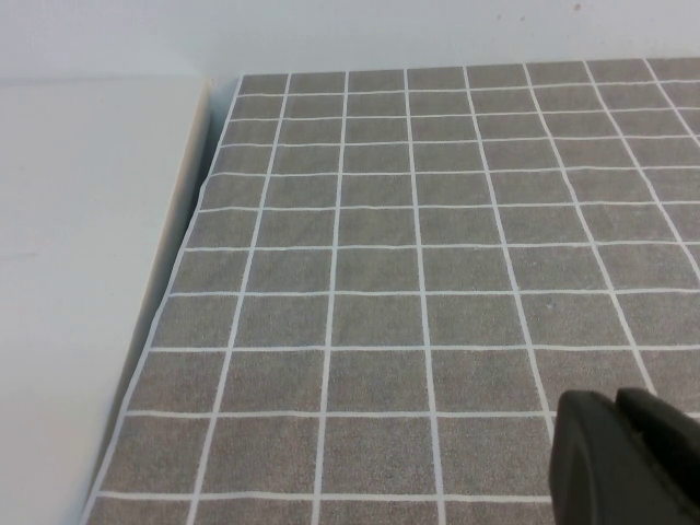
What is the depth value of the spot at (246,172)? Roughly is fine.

That's 46 centimeters.

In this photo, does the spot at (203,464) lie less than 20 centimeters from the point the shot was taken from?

no

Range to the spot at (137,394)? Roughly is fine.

Estimated at 31 centimeters.

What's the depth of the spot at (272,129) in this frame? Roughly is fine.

It's about 51 centimeters away.

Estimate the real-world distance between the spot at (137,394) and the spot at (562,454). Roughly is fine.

25 centimeters

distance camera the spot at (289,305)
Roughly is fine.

Close to 36 centimeters.

